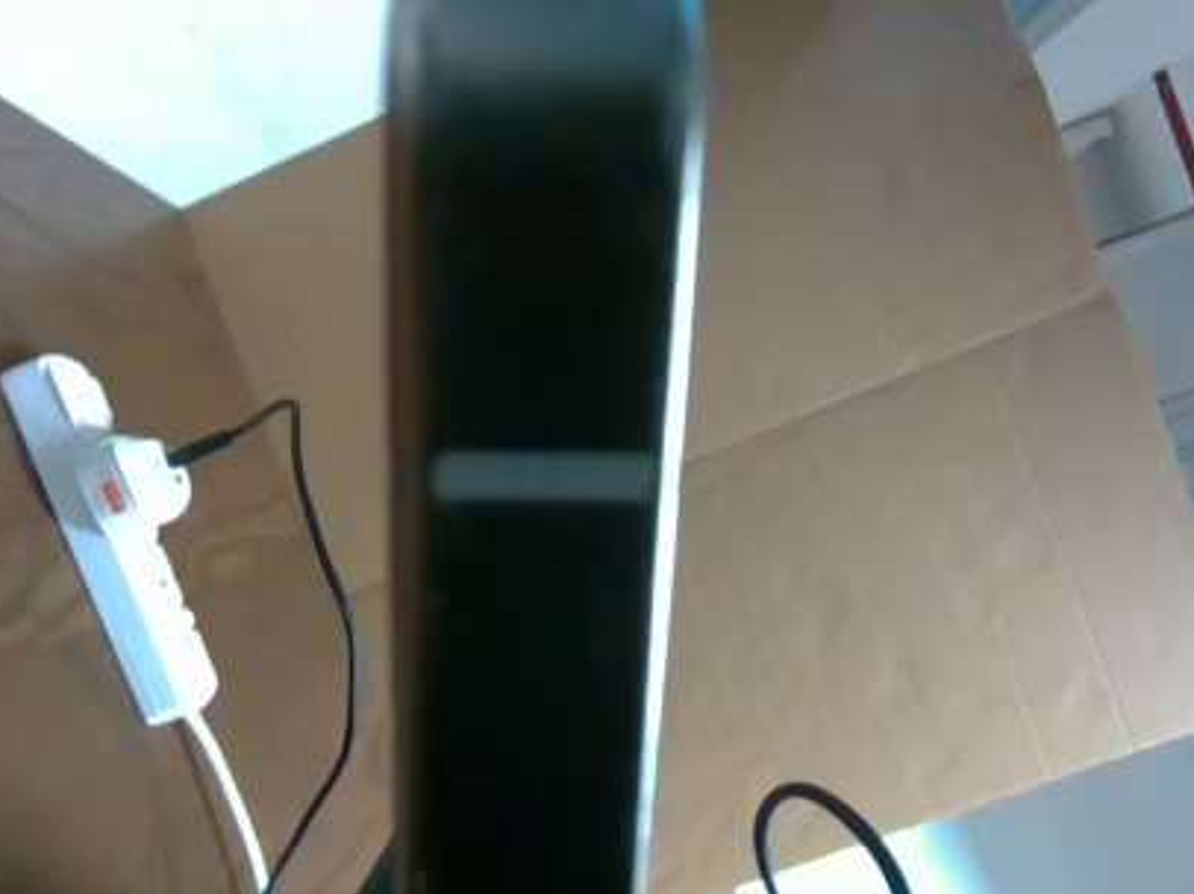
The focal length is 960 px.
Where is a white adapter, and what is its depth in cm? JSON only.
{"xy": [116, 486], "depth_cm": 48.6}
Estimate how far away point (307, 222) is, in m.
0.916
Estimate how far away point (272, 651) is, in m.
0.722
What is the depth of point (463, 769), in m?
0.053
